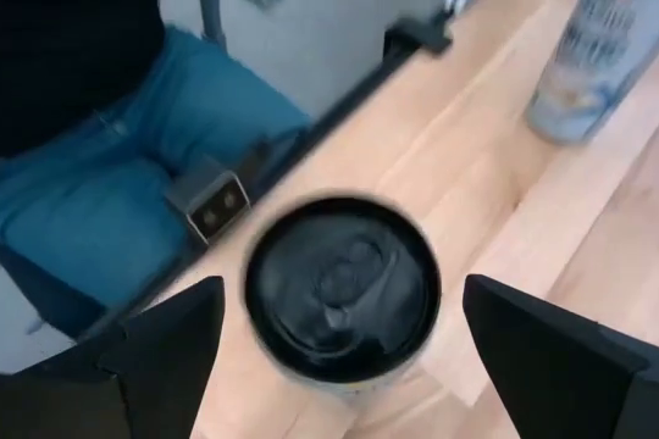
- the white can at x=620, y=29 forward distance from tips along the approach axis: 15.6 centimeters.
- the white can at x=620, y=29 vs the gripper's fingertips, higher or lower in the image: Higher.
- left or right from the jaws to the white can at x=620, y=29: Right.
